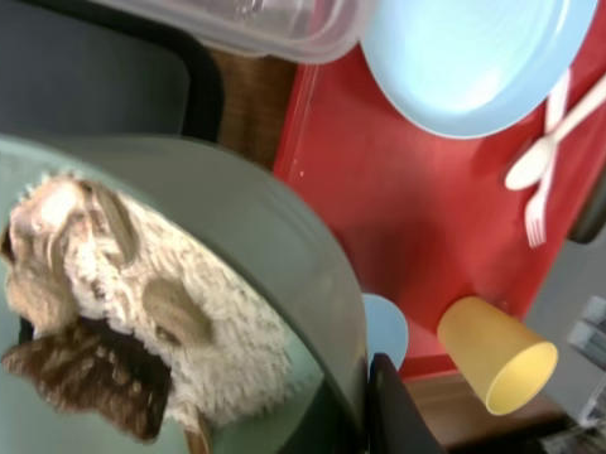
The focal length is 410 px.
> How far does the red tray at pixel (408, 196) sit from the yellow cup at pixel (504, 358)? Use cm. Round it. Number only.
15
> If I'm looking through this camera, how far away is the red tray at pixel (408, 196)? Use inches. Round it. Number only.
12
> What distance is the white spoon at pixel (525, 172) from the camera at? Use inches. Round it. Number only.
13
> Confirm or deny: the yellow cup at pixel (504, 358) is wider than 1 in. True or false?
True
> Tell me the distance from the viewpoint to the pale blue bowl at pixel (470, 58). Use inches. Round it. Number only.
11
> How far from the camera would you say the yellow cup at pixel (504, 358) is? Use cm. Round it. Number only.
31
